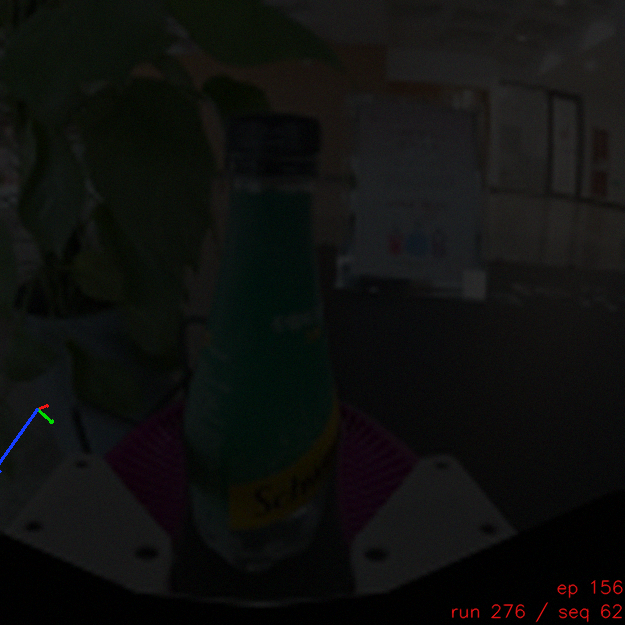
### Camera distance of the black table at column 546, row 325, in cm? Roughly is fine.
Looking through the camera, the black table at column 546, row 325 is about 51 cm away.

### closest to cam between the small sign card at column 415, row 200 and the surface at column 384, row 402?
Looking at the small sign card at column 415, row 200 and the surface at column 384, row 402, what sits nearer the lens is the surface at column 384, row 402.

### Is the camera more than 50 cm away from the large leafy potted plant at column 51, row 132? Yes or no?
no

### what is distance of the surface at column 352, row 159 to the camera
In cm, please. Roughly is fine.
The photo places the surface at column 352, row 159 at a depth of 62 cm.

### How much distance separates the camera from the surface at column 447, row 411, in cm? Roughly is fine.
In camera coordinates, the surface at column 447, row 411 has a depth of 34 cm.

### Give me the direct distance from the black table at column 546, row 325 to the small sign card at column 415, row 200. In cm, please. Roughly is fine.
The real-world distance between the black table at column 546, row 325 and the small sign card at column 415, row 200 is approximately 29 cm.

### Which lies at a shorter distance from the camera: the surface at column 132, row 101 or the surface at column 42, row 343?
Of the surface at column 132, row 101 and the surface at column 42, row 343, nearest the camera position is the surface at column 132, row 101.

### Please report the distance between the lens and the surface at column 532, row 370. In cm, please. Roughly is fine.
Looking through the camera, the surface at column 532, row 370 is about 39 cm away.

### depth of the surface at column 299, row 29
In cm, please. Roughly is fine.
From the look of it, the surface at column 299, row 29 is 36 cm from the camera.

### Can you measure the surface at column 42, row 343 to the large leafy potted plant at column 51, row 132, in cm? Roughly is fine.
The straight-line distance between the surface at column 42, row 343 and the large leafy potted plant at column 51, row 132 is 29 cm.

